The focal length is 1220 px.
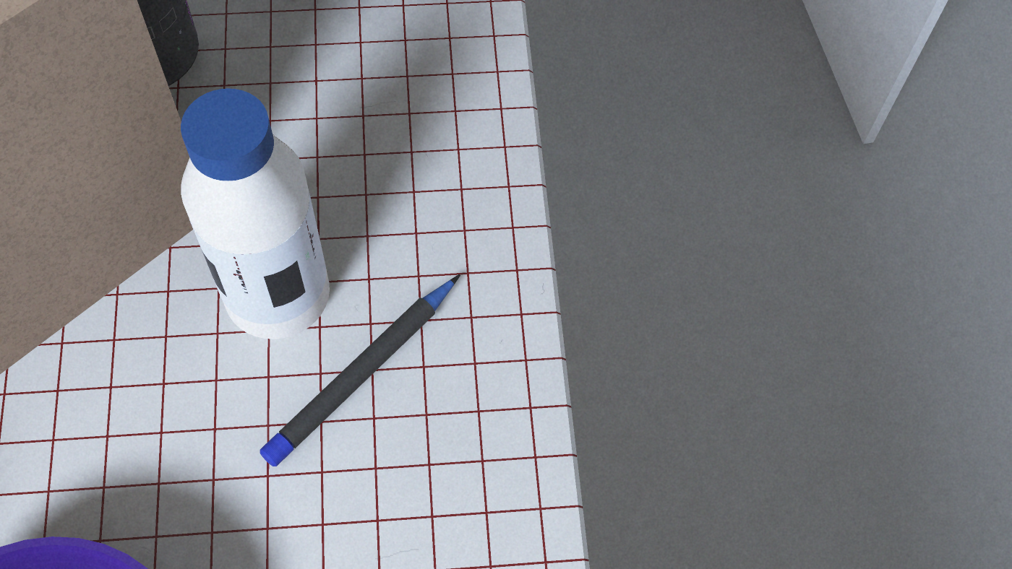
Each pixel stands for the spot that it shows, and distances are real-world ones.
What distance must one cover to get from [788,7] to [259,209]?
138.0 cm

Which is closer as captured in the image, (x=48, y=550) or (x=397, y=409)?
(x=48, y=550)

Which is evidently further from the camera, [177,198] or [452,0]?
[452,0]

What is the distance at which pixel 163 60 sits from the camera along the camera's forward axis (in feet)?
1.841

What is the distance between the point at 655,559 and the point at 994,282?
0.556 m

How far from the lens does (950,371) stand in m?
1.437

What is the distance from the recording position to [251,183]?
0.430m

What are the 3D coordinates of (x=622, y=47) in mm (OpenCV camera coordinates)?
(157, -320, 1644)

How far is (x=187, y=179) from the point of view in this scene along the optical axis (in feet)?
1.450

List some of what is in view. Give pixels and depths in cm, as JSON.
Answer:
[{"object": "pen", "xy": [353, 375], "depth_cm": 50.6}]

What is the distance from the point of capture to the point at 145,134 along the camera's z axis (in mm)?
475

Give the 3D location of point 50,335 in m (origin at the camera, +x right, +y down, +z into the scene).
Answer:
(-0.194, 0.022, 0.520)

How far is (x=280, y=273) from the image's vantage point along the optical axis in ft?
1.558

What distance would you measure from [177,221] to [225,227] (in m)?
0.101

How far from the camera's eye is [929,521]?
4.439 feet

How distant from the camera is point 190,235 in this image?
0.545 metres

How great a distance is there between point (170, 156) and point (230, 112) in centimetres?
8.6

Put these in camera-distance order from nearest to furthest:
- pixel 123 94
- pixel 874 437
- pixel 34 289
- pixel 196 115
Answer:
pixel 196 115
pixel 123 94
pixel 34 289
pixel 874 437
